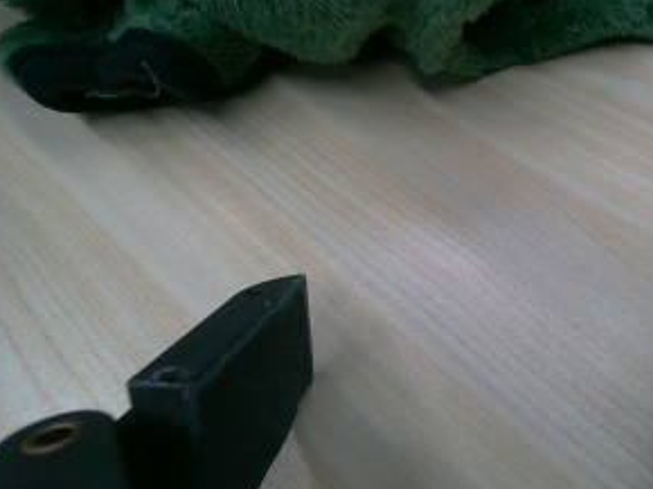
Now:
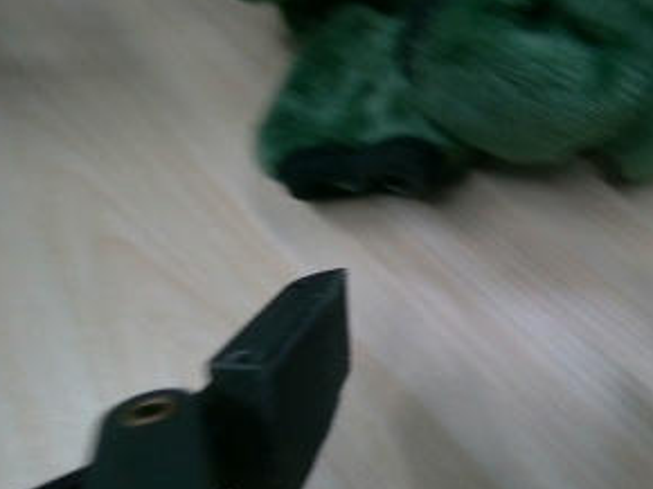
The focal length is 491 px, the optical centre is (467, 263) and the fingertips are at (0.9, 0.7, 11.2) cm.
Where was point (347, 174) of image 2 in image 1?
[93, 80]
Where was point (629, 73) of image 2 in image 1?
out of view
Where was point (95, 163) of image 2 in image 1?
out of view
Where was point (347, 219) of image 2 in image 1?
[128, 139]
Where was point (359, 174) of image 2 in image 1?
[103, 79]
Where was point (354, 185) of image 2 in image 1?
[111, 94]
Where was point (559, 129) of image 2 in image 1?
[327, 10]
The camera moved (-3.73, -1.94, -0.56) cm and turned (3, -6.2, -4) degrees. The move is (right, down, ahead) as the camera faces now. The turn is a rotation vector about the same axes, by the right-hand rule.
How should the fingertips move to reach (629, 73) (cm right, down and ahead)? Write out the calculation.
In image 1: out of view, so can't triangulate
Estimated depth ~ 12.0 cm
Right of the camera = (x - centre x) * depth / focal length = (629 - 467) * 12.0 / 491 = 4.0 cm
Down from the camera = (y - centre y) * depth / focal length = (73 - 263) * 12.0 / 491 = -4.6 cm
Offset = (right, down, depth) - fingertips = (4.0, -4.6, 12.0) - (0.9, 0.7, 11.2) = (3.1, -5.3, 0.8) cm
Is that point where the fingertips would close? no
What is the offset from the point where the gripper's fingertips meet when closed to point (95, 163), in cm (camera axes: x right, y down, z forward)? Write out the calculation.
In image 1: out of view, so can't triangulate
Estimated depth ~ 16.9 cm
Right of the camera = (x - centre x) * depth / focal length = (95 - 467) * 16.9 / 491 = -12.8 cm
Down from the camera = (y - centre y) * depth / focal length = (163 - 263) * 16.9 / 491 = -3.4 cm
Offset = (right, down, depth) - fingertips = (-12.8, -3.4, 16.9) - (0.9, 0.7, 11.2) = (-13.7, -4.1, 5.7) cm
Is that point where the fingertips would close? no
